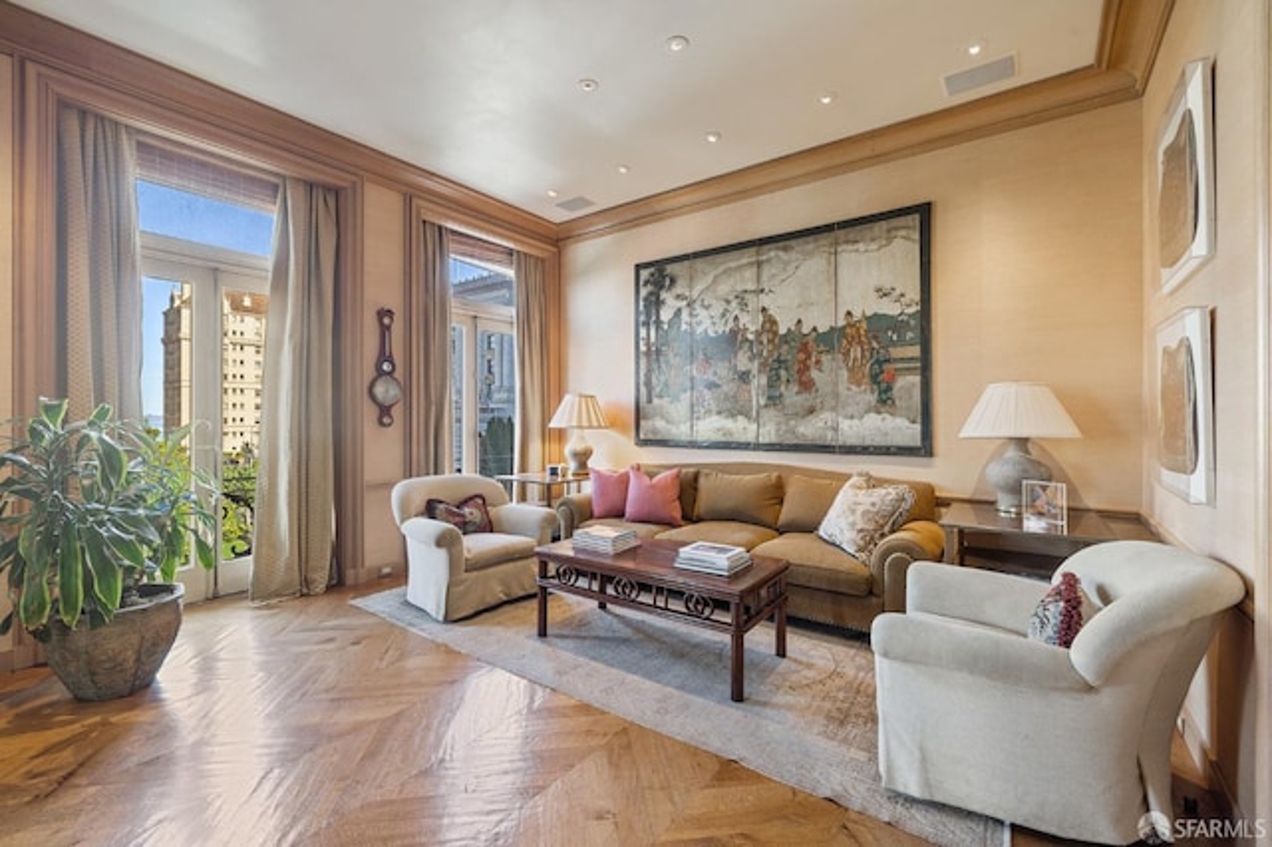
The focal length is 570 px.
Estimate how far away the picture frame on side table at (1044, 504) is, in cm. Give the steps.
Opposite edges: (1044, 480), (1044, 533)
Actual span ~ 27.0 cm
Apparent span = 533 - 480 = 53 px
Depth = focal length * actual span / apparent span = 570 * 27.0 / 53 = 290.4 cm
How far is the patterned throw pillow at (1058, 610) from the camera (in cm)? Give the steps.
Opposite edges: (1078, 576), (1031, 640)
Actual span ~ 25.7 cm
Apparent span = sqrt((1078 - 1031)**2 + (640 - 576)**2) = 79 px
Depth = focal length * actual span / apparent span = 570 * 25.7 / 79 = 185.4 cm
